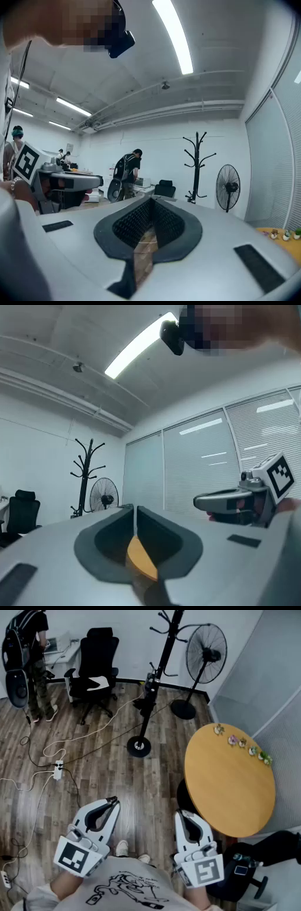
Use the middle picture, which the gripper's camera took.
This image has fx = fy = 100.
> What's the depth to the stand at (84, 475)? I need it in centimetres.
The camera sees the stand at (84, 475) at a depth of 80.5 cm.
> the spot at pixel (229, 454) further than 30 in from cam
yes
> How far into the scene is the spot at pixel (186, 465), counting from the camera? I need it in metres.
The distance from the camera to the spot at pixel (186, 465) is 1.538 m.
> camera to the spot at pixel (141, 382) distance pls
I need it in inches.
From where the picture was taken, the spot at pixel (141, 382) is about 88.0 in away.
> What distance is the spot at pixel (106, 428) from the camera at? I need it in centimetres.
From where the picture was taken, the spot at pixel (106, 428) is about 259.1 cm away.
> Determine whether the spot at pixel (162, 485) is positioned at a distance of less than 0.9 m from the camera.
no
